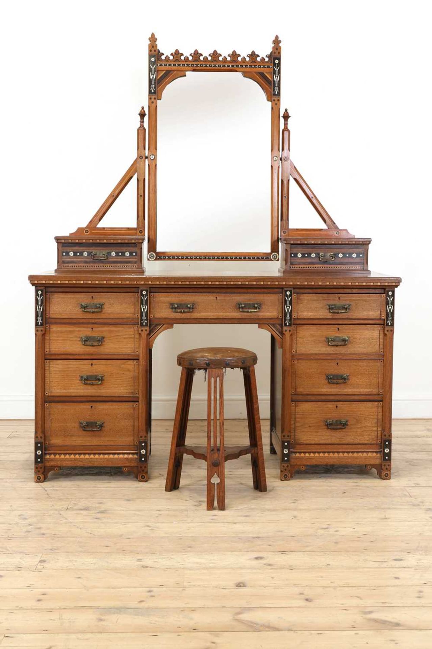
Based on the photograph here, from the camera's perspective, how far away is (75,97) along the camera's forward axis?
13.8ft

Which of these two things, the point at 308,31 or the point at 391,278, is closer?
the point at 391,278

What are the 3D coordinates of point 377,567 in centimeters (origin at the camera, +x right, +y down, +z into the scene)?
(52, 79, 237)

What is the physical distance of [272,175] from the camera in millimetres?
3729

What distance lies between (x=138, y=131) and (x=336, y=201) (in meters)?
1.32

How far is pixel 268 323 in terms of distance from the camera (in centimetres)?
322

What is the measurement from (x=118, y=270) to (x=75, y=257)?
211mm

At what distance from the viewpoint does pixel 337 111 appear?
14.0 feet

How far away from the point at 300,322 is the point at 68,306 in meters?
1.02

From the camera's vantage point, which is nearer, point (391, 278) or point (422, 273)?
point (391, 278)

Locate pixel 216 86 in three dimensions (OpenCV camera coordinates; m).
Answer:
(0.00, -1.29, 3.95)

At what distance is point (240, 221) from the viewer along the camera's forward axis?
4242 mm

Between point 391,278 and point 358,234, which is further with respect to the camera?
point 358,234

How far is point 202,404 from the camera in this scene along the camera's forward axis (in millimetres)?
4395

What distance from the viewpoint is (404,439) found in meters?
3.97

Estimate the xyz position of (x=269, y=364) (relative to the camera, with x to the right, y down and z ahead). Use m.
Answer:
(0.32, 0.24, 4.40)

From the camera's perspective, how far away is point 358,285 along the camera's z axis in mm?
3191

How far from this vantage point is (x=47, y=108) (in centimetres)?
420

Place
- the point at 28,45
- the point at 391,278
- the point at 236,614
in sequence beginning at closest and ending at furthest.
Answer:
the point at 236,614 → the point at 391,278 → the point at 28,45

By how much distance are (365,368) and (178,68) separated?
1726mm

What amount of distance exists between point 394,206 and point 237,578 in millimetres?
2713

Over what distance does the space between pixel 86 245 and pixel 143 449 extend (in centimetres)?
100

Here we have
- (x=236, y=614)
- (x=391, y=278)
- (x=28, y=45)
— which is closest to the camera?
(x=236, y=614)
